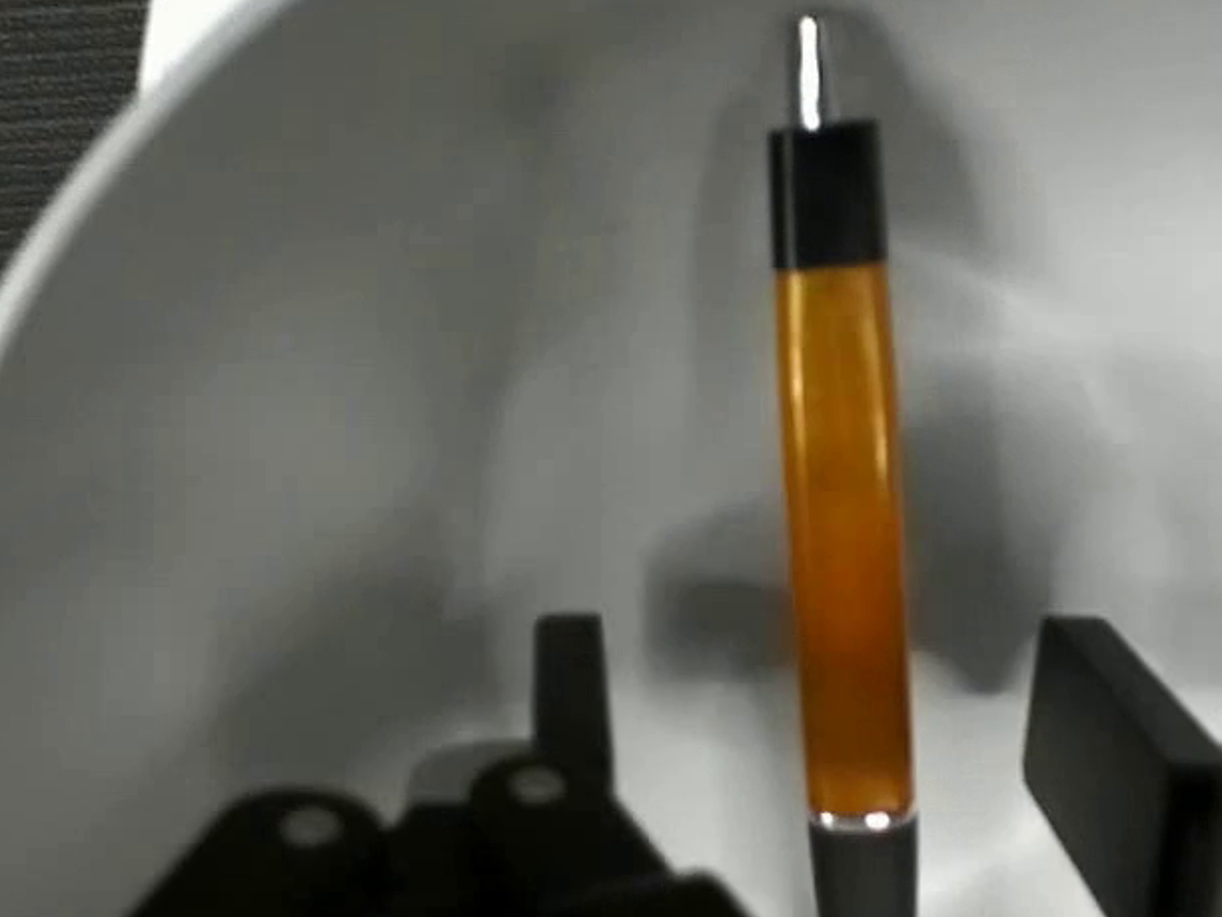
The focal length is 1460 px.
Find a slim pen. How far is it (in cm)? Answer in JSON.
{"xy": [847, 542], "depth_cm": 15.3}
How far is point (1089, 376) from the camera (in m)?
0.170
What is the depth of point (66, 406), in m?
0.118
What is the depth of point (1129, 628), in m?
0.180
